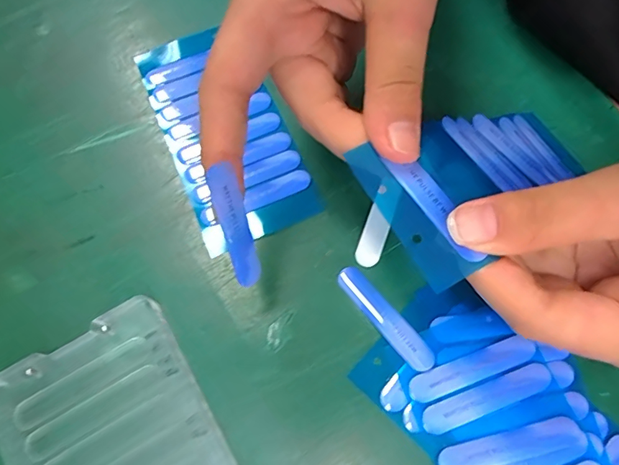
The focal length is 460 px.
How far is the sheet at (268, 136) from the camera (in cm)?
22.3
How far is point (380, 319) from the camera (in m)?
0.184
